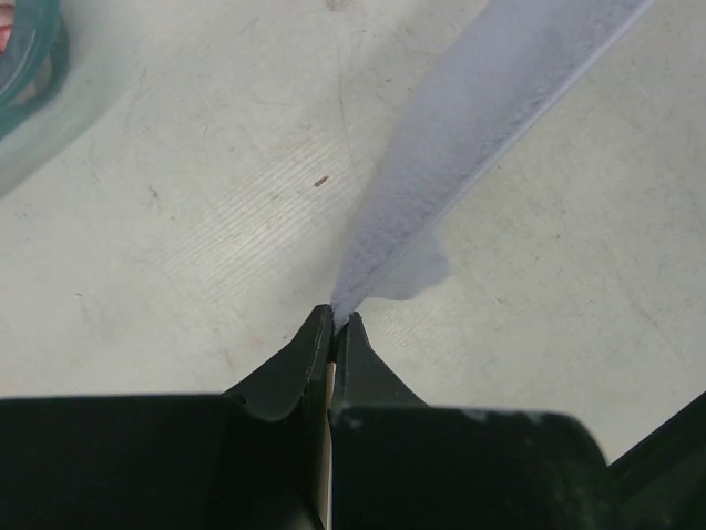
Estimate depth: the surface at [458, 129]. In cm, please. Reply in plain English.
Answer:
The range from the camera to the surface at [458, 129] is 33.5 cm.
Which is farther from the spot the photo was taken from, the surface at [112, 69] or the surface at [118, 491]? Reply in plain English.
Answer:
Checking the surface at [112, 69] against the surface at [118, 491], the farther from the camera turns out to be the surface at [112, 69].
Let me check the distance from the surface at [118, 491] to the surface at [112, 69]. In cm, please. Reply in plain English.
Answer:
The 3D distance between the surface at [118, 491] and the surface at [112, 69] comes to 35.6 cm.
